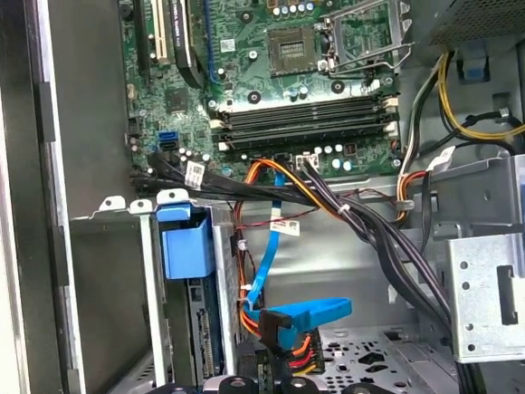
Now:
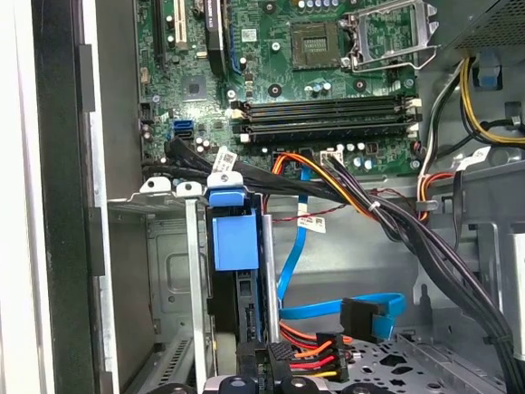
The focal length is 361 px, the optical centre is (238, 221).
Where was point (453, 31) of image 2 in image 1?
[424, 28]
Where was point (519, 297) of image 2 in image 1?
[455, 301]
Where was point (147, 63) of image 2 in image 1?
[134, 80]
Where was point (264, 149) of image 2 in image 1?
[244, 156]
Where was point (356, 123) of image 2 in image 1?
[333, 126]
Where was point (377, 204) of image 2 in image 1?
[347, 206]
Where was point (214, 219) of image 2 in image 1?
[164, 232]
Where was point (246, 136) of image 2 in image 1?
[224, 144]
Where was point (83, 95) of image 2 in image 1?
[44, 128]
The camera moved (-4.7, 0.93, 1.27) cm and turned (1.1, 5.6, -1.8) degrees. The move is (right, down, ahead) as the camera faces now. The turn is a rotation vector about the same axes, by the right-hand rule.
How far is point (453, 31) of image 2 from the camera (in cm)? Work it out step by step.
In image 1: (424, 28)
Lens distortion: small
With the camera's turn undone = (424, 28) rotated by (-1.1, -5.6, 1.8) degrees = (385, 50)
Parallax in x = 385 − 453 = -68 px
Pixels from centre = 385 − 238 = 147 px
Depth = (focal length × move right − pixels from centre × move ahead) / parallax = (361 × (-4.7) − 147 × 1.27) / (-68) = (-1696.7 − 186.69) / (-68) = -1883.39 / (-68) = 27.7 cm
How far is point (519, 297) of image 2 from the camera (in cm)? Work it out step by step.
In image 1: (455, 301)
Lens distortion: small
With the camera's turn undone = (455, 301) rotated by (-1.1, -5.6, 1.8) degrees = (408, 310)
Parallax in x = 408 − 519 = -111 px
Pixels from centre = 408 − 238 = 170 px
Depth = (focal length × move right − pixels from centre × move ahead) / parallax = (361 × (-4.7) − 170 × 1.27) / (-111) = (-1696.7 − 215.9) / (-111) = -1912.6 / (-111) = 17.2 cm
